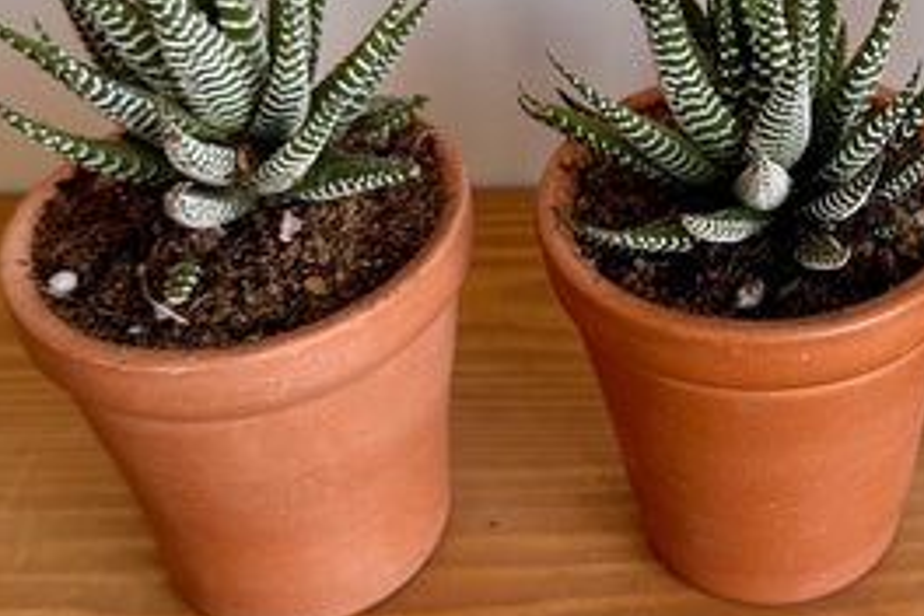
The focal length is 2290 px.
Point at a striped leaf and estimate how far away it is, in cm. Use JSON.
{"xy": [285, 26], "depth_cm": 41.1}
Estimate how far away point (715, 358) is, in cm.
40.0
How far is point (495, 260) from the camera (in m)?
0.535
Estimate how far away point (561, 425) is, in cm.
48.9
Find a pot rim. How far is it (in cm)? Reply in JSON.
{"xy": [250, 348], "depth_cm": 39.8}
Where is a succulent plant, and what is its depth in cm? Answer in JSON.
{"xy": [211, 61], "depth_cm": 40.3}
